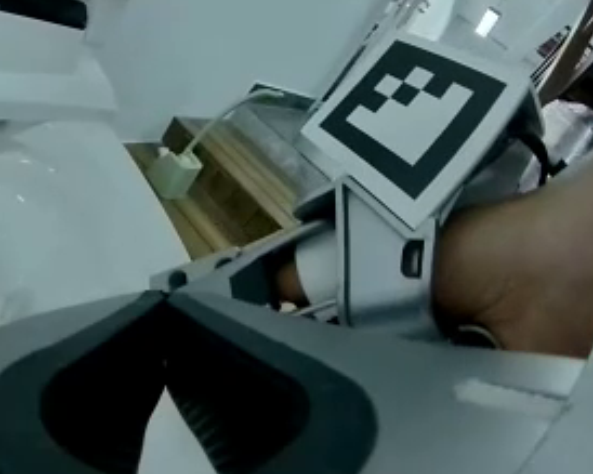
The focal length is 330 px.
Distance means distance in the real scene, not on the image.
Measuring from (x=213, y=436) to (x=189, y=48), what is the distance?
0.884 m

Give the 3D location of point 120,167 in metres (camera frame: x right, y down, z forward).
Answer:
(-0.187, -0.069, 0.314)

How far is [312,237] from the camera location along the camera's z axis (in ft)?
0.451

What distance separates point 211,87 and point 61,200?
80.2cm

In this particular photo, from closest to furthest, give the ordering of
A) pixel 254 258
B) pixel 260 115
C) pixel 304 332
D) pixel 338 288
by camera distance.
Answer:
pixel 304 332 < pixel 338 288 < pixel 254 258 < pixel 260 115

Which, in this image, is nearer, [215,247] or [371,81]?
[371,81]

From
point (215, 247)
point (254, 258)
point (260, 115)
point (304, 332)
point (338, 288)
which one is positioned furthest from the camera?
point (260, 115)

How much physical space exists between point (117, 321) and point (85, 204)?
0.288 metres

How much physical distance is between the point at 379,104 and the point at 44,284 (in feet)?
1.256

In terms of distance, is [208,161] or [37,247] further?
[208,161]

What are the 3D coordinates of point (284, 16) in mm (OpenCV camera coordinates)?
(11, -737, 983)

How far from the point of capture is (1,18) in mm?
159

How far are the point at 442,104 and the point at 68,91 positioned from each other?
0.346 metres

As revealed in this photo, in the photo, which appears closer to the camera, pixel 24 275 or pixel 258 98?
pixel 24 275

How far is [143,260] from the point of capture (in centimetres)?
29.2

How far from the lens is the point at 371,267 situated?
0.114 m

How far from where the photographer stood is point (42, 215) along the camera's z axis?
1.005ft

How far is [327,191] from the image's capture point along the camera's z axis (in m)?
0.124

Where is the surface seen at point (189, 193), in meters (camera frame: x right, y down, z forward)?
(-0.293, -0.114, 0.889)

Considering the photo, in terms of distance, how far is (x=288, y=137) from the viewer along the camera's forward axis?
1.284 meters

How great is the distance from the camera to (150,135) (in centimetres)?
91.2

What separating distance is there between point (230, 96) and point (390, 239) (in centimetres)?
115.4

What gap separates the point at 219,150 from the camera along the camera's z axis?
0.979 meters
